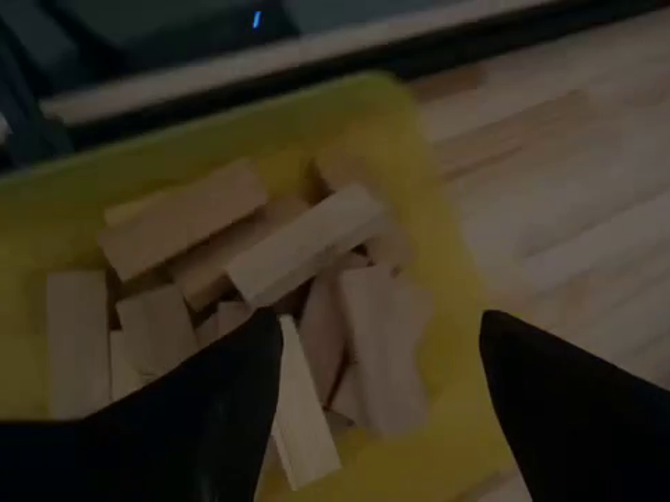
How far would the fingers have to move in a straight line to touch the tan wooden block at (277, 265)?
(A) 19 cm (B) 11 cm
(B)

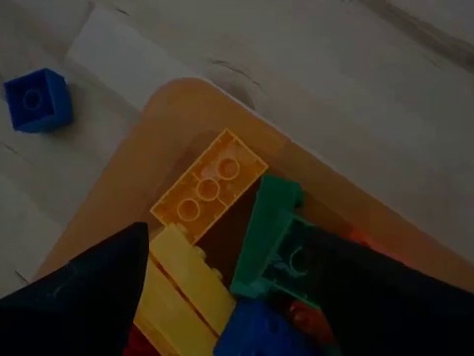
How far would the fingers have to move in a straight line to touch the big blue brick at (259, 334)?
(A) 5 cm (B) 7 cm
(B)

